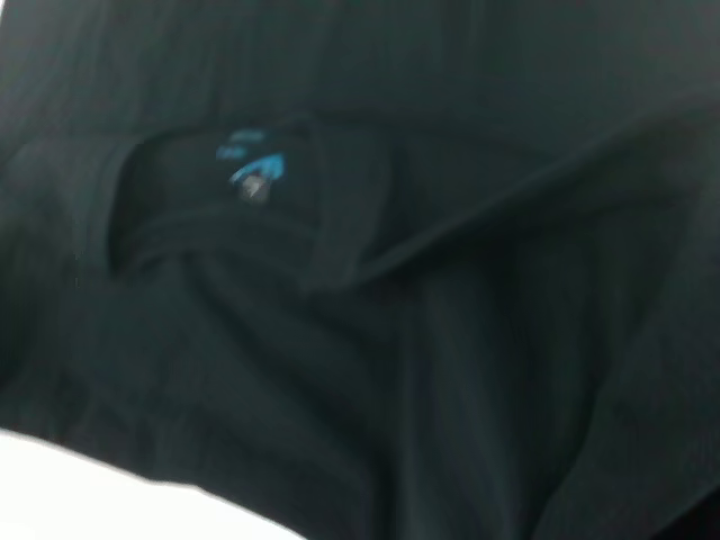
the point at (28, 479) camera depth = 37.6 centimeters
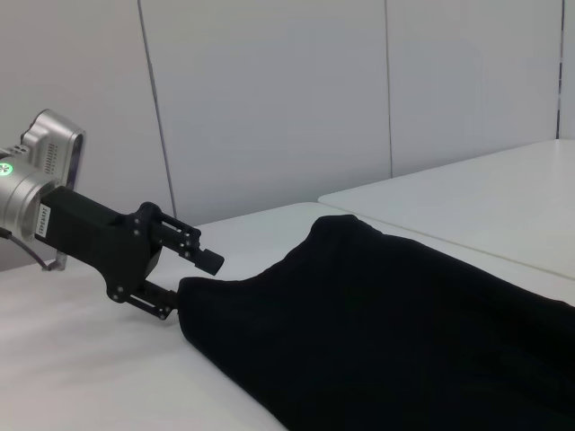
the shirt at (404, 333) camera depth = 41.3 centimeters
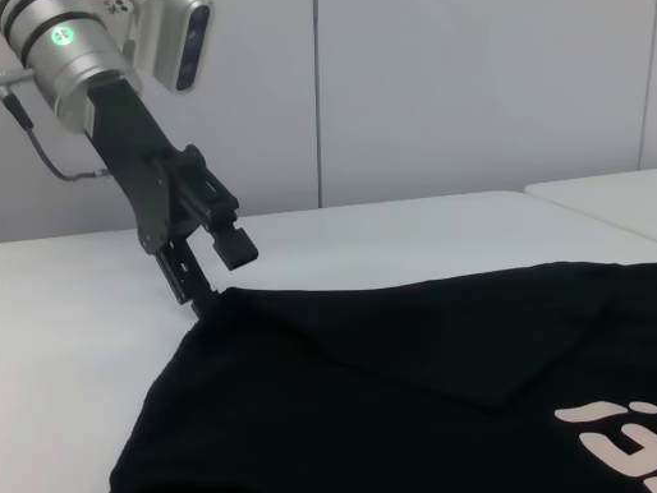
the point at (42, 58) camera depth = 46.8 centimeters
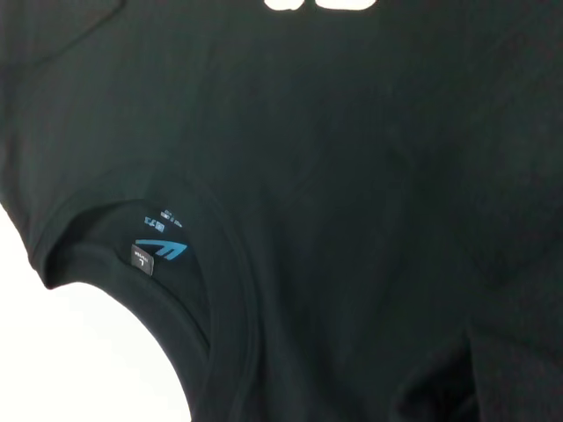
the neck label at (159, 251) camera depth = 29.7 centimeters
